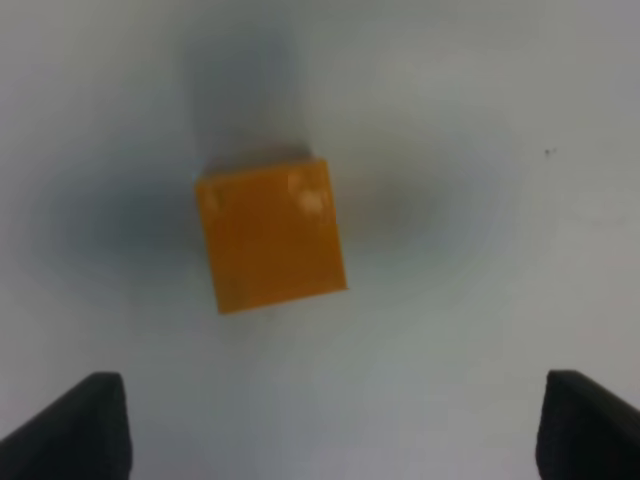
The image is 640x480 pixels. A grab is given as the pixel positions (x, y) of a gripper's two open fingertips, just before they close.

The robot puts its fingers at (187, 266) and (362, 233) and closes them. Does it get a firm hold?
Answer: Yes

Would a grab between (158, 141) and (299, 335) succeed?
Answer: Yes

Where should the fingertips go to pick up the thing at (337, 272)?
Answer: [[179, 241], [361, 209]]

